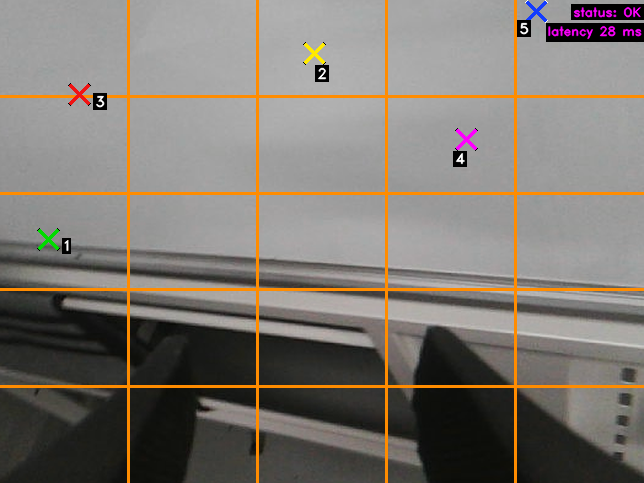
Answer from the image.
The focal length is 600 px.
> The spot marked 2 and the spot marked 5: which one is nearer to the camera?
the spot marked 5
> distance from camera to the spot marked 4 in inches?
9.0 inches
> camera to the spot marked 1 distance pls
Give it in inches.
15.9 inches
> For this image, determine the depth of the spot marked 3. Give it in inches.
10.3 inches
